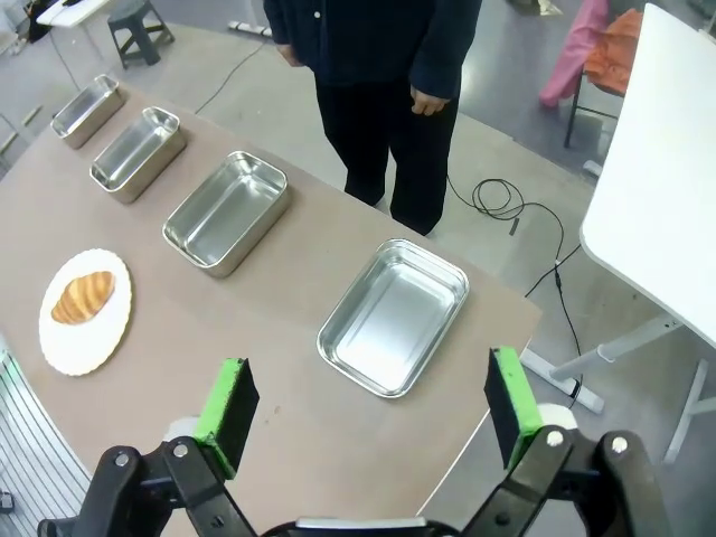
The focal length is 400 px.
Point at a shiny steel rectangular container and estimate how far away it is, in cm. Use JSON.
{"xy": [384, 330], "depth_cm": 52.7}
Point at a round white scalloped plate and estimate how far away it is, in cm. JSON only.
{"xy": [75, 349], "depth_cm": 53.8}
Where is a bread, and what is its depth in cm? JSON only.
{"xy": [85, 295], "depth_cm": 54.6}
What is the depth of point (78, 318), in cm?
54.3
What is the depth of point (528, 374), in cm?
134.7
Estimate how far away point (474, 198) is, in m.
1.653
